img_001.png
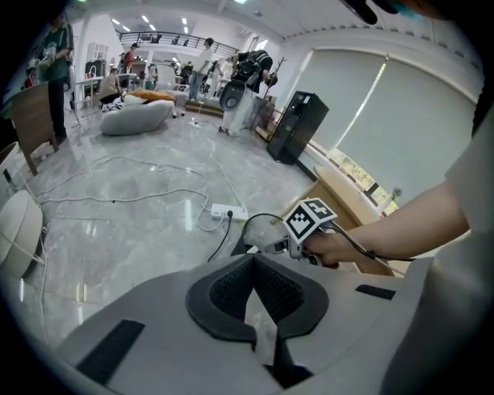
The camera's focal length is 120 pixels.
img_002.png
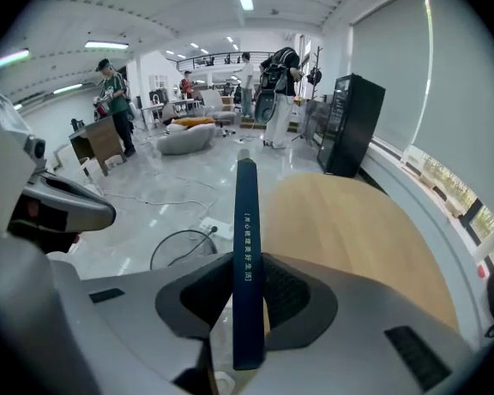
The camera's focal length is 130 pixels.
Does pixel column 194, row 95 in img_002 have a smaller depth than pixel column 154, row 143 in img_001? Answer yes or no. no
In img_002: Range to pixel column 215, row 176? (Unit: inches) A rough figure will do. 48 inches
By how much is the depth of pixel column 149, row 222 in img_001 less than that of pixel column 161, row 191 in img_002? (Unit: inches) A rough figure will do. 23 inches
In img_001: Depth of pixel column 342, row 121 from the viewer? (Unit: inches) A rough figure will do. 53 inches
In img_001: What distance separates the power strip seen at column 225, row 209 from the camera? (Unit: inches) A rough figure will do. 27 inches
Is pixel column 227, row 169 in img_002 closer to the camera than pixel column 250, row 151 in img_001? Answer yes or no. yes
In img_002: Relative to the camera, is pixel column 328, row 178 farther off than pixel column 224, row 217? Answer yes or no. no
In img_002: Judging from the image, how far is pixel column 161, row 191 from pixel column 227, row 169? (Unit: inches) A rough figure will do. 27 inches
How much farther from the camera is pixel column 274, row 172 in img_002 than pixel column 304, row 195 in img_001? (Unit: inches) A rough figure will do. 27 inches
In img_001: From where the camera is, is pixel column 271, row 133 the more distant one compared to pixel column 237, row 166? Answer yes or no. yes
